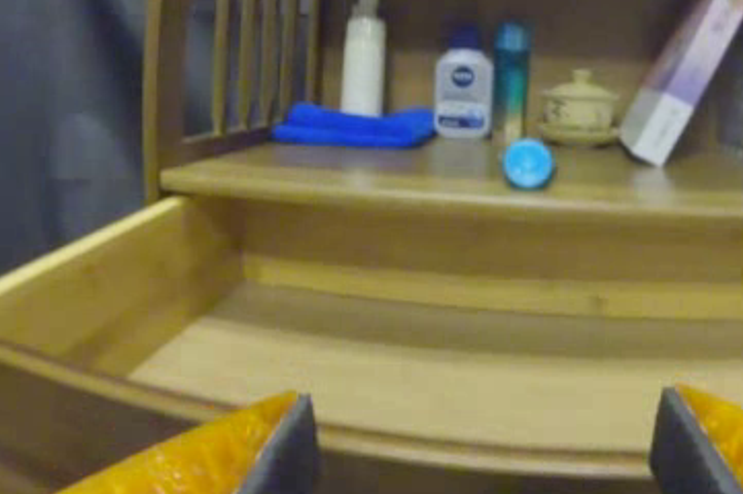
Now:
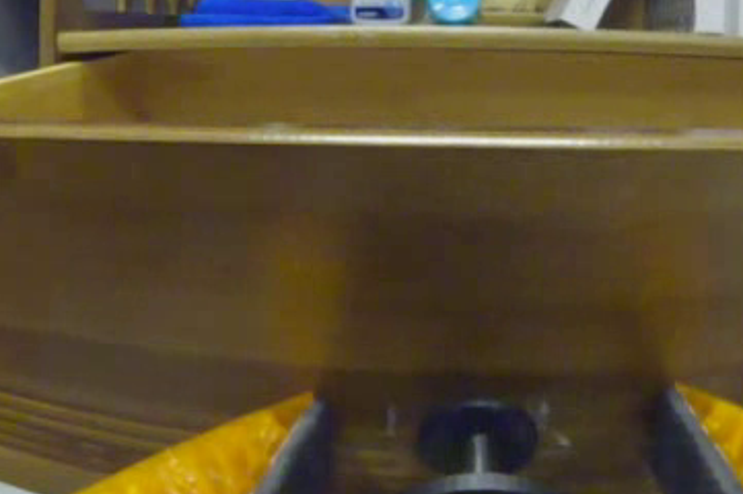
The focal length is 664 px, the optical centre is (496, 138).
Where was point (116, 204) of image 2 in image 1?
hidden
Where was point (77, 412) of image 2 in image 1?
out of view
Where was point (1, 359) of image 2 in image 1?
out of view
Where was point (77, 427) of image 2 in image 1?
out of view
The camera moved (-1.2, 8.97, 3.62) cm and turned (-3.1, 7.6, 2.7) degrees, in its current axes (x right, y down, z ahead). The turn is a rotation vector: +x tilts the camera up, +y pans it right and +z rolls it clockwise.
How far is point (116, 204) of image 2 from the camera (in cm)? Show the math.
In image 1: hidden, so can't triangulate
Estimated depth ≈ 12.0 cm
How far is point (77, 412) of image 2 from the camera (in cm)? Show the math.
In image 1: out of view, so can't triangulate
Estimated depth ≈ 13.6 cm
